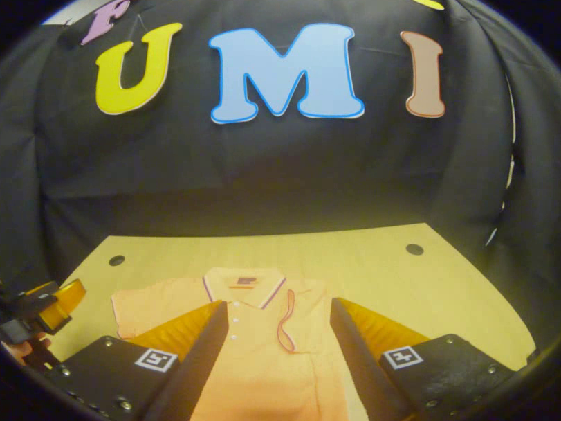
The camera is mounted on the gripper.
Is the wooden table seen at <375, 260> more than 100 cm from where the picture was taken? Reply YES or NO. NO
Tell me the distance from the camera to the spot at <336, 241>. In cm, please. 59.1 cm
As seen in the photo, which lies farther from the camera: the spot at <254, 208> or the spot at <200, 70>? the spot at <254, 208>
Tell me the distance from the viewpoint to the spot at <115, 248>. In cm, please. 53.6 cm
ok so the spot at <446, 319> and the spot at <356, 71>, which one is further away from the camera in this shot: the spot at <356, 71>
